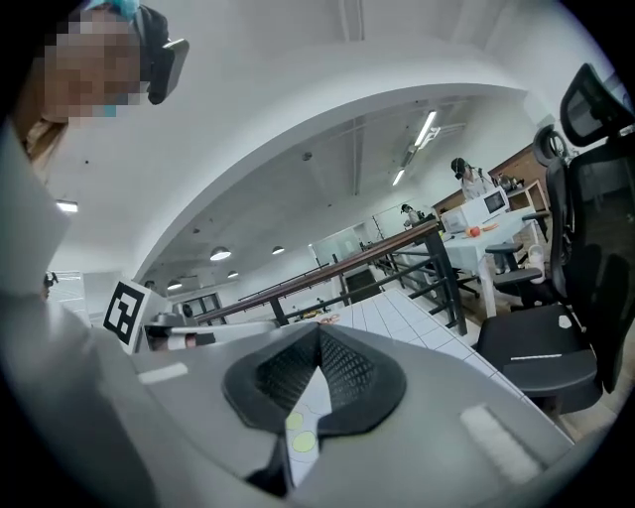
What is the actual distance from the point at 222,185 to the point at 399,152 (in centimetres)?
498.7

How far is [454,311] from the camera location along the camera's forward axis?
0.84 metres

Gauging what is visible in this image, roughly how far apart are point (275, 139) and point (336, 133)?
236.1 cm

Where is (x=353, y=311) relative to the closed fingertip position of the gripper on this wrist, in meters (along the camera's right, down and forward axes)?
(0.173, 0.245, 0.597)

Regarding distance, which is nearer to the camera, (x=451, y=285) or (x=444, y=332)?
(x=444, y=332)

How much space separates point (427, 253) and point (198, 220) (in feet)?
15.26

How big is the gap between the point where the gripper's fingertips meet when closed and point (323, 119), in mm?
1482

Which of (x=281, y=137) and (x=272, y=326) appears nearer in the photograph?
(x=272, y=326)

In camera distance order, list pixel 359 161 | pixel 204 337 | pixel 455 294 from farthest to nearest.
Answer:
pixel 359 161
pixel 455 294
pixel 204 337

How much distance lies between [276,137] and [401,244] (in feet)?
4.18

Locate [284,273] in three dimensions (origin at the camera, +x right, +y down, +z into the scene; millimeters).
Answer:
(-1412, 891, 5803)

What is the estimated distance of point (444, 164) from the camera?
3413 mm

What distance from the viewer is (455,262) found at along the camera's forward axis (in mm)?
932

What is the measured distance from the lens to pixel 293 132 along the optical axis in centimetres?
105.9

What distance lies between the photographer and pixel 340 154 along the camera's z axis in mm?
3466

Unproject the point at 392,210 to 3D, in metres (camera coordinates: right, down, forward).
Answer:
(2.769, -1.531, 5.334)

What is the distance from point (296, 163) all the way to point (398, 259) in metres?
2.99

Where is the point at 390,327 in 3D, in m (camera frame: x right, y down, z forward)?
(0.226, 0.248, 0.427)

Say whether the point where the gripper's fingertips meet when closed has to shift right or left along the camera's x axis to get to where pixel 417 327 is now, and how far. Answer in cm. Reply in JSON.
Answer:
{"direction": "right", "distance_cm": 28.5}

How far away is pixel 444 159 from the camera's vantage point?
329.6cm

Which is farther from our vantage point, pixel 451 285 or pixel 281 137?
pixel 281 137

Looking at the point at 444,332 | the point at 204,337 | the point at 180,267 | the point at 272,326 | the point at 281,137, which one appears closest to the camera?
the point at 204,337

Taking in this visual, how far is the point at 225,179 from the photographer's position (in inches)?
48.14

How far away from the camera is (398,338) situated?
0.36m

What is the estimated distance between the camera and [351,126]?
2596 mm

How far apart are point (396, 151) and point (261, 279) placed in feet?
22.07

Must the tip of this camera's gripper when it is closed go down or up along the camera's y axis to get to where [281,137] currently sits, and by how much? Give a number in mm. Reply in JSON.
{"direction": "up", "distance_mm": 1006}
